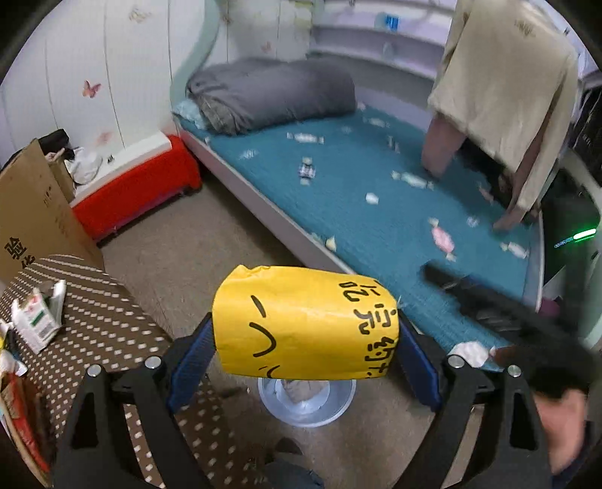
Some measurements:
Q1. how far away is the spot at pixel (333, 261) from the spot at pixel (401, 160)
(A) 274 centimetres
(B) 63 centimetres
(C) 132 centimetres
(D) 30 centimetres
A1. B

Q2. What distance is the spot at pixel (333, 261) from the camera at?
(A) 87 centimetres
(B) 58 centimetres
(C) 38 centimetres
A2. B

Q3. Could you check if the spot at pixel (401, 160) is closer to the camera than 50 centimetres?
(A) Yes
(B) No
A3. B

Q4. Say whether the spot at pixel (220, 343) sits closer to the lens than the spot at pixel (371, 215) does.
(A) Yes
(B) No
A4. A

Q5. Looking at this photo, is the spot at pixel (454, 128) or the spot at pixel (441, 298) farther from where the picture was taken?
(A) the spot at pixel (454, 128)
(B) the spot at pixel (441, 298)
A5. A

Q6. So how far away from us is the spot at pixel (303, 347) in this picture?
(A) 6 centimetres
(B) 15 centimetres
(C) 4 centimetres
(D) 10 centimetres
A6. D

